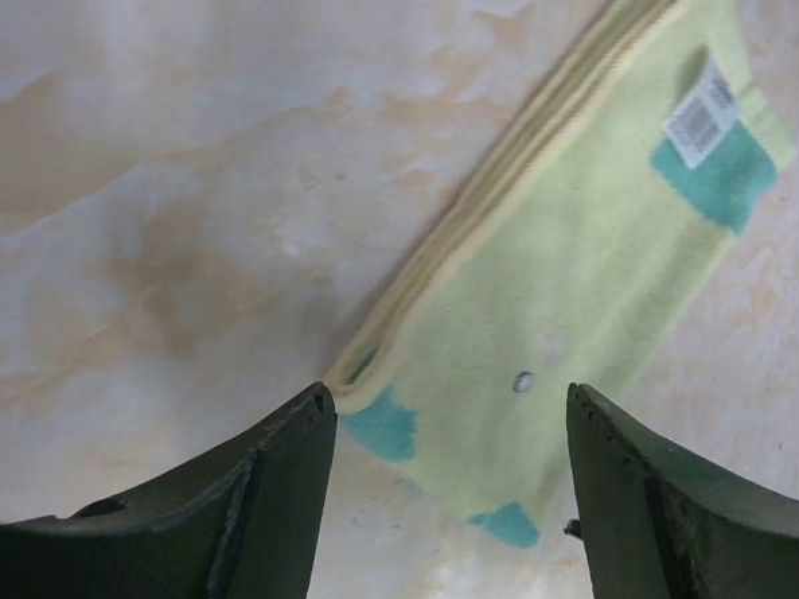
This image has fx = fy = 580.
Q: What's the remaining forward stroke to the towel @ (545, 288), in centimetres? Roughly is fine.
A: Still 8 centimetres.
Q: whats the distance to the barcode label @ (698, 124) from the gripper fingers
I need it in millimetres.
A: Looks like 183 millimetres.
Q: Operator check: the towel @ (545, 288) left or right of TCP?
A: Easy: right.
